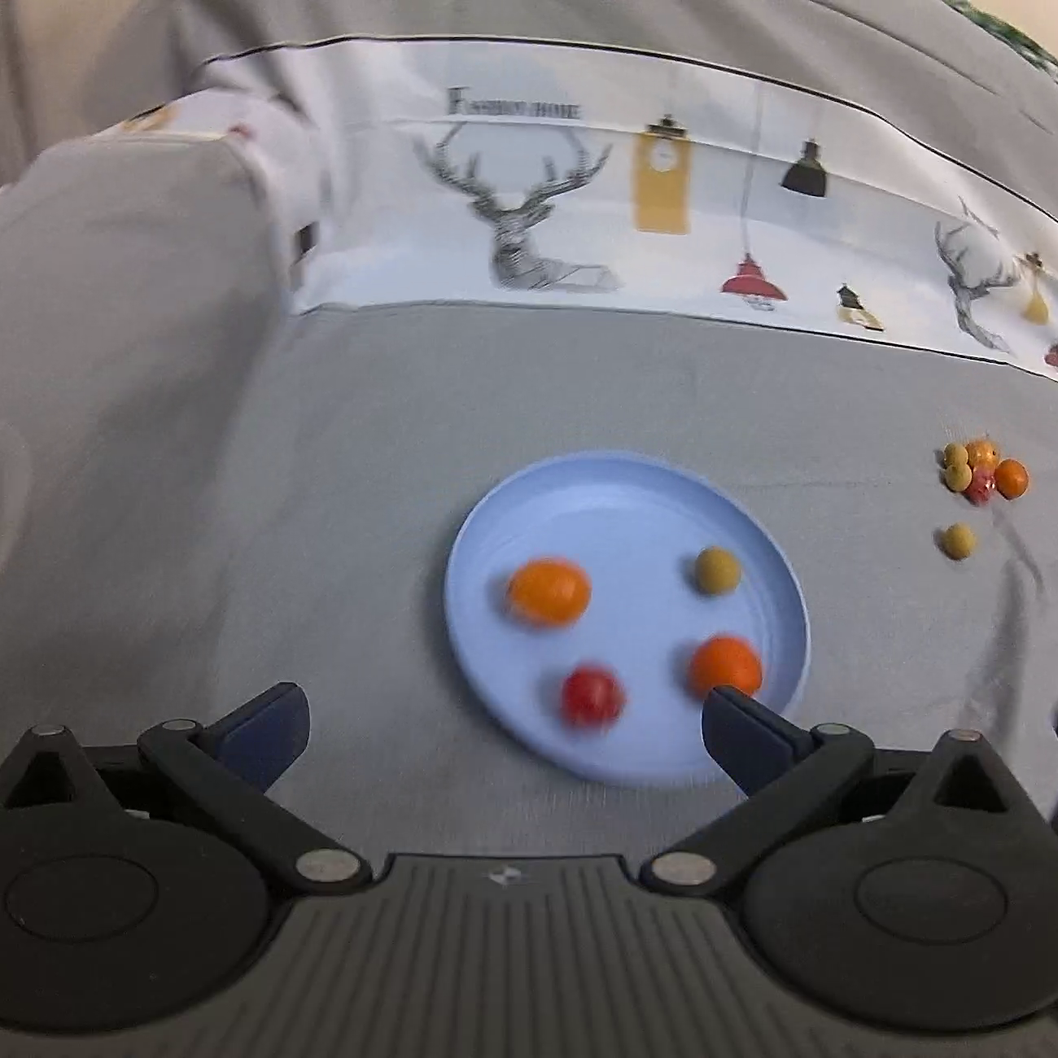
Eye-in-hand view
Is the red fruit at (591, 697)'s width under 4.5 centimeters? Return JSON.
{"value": true}

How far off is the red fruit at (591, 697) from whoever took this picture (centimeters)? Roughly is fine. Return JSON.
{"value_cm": 27}

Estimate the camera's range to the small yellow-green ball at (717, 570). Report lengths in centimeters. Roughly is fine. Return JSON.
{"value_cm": 33}

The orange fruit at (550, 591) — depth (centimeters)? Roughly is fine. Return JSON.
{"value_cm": 30}

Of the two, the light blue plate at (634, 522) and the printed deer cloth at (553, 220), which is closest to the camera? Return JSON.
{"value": "light blue plate"}

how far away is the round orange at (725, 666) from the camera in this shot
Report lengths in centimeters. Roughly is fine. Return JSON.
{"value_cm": 28}

